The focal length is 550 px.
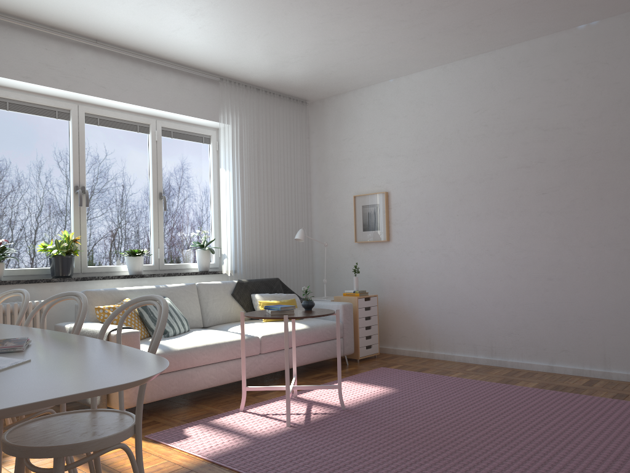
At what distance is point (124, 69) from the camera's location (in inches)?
189

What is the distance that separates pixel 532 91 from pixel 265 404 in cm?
349

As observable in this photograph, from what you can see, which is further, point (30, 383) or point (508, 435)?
point (508, 435)

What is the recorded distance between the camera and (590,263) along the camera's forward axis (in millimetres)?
4490

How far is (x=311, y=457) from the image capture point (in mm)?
2816

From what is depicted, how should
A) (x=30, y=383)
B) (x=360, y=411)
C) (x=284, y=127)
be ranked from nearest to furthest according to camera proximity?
1. (x=30, y=383)
2. (x=360, y=411)
3. (x=284, y=127)

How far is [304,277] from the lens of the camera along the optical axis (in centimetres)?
633

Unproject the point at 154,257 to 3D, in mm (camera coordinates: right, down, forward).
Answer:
(-1535, 106, 5203)

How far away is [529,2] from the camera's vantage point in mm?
4082

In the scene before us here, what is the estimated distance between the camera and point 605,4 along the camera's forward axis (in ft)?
13.6

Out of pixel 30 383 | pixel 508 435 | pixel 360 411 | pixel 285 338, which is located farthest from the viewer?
pixel 360 411

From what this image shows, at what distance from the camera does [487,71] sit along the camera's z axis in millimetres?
5077

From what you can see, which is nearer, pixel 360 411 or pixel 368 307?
pixel 360 411

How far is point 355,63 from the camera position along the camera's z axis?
529cm

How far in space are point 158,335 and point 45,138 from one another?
136 inches

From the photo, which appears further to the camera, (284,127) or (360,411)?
(284,127)

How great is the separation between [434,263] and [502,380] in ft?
4.64

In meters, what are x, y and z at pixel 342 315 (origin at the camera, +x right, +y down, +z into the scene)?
(0.26, 0.66, 5.17)

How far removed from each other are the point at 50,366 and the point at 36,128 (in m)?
3.66

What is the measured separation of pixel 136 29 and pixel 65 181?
1403mm

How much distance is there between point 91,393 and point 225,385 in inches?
137

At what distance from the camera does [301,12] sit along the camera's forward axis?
4.16m

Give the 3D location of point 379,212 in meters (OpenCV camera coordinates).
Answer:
(0.70, -0.36, 5.84)
